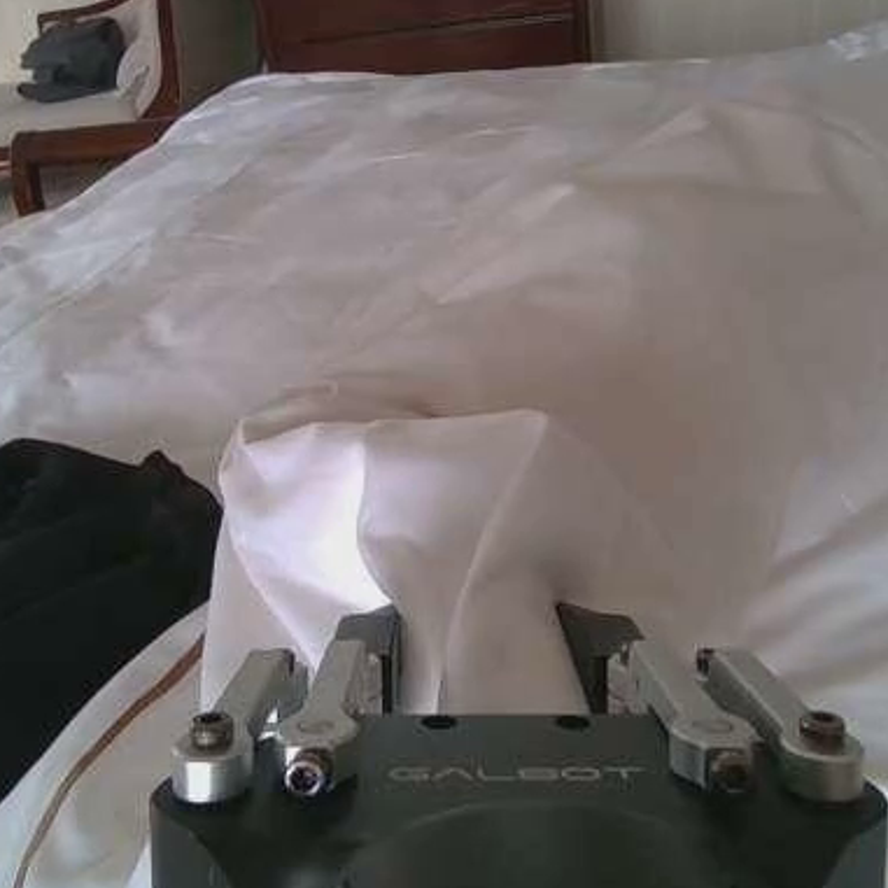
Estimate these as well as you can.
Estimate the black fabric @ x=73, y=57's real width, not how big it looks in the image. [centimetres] 36
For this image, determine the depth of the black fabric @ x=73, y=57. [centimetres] 336
